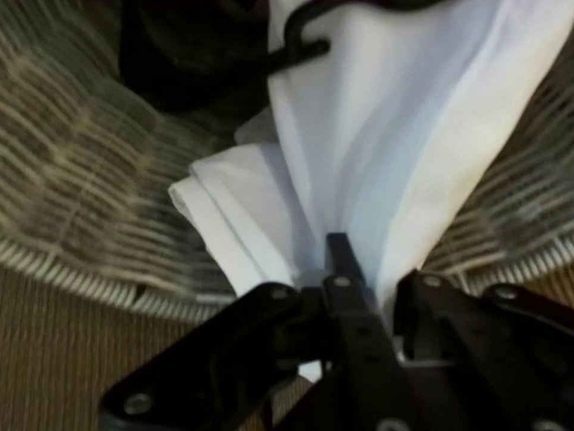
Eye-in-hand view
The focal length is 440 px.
Input: What's the camera's distance to the surface at x=573, y=196, in millimetres?
Output: 161mm.
Input: What's the camera's distance to the surface at x=137, y=412, in millimetres?
Output: 80mm.
Input: What's the camera's distance to the surface at x=128, y=185, in millimetres?
Output: 201mm.
Input: What's the camera's distance to the surface at x=188, y=150, in millimetres?
Output: 230mm.
Input: What's the camera's distance to the surface at x=3, y=203, in millimetres?
Output: 156mm.
